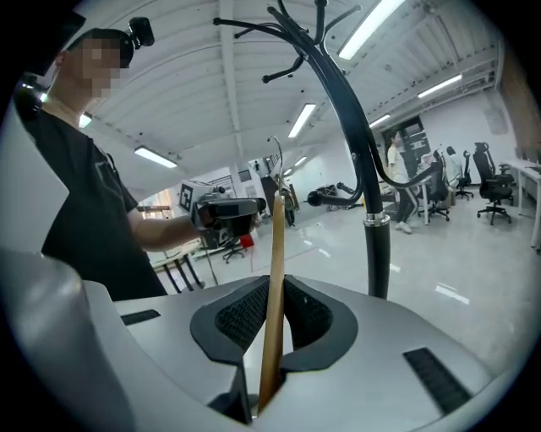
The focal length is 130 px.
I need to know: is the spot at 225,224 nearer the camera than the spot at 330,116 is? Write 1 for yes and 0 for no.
1
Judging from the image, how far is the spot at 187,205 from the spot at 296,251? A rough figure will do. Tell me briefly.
Straight line: 2.3m.
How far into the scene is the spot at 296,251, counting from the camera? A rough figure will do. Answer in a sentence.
It's about 2.4m away.
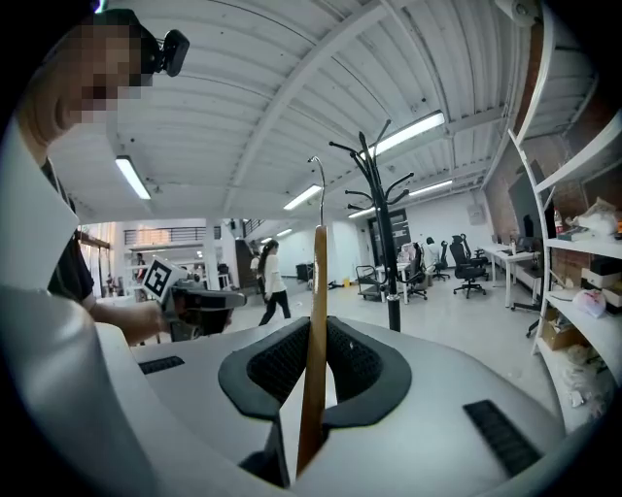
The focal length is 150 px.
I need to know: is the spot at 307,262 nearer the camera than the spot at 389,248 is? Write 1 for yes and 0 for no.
0
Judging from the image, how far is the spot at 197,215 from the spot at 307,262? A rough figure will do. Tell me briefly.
Straight line: 3.8m.
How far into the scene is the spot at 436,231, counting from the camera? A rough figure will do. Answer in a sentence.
It's about 4.3m away.
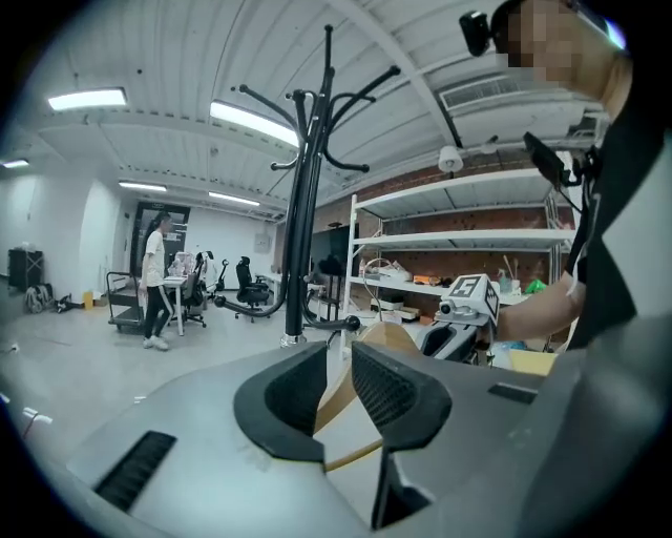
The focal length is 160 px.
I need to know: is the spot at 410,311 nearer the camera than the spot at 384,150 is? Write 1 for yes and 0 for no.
1
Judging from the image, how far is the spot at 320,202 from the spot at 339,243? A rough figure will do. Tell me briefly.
Straight line: 1.6m.
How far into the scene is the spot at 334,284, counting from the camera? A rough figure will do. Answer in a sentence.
It's about 2.7m away.
